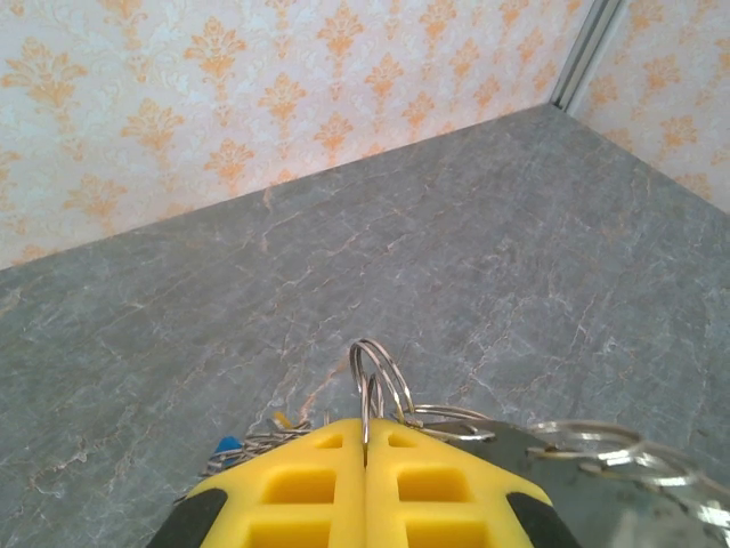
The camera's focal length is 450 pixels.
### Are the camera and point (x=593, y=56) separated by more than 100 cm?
No

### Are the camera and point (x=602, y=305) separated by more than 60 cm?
No

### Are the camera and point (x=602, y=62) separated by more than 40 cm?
Yes

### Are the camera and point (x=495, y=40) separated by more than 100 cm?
No

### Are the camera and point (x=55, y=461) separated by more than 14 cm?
Yes

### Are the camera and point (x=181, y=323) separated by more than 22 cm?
Yes

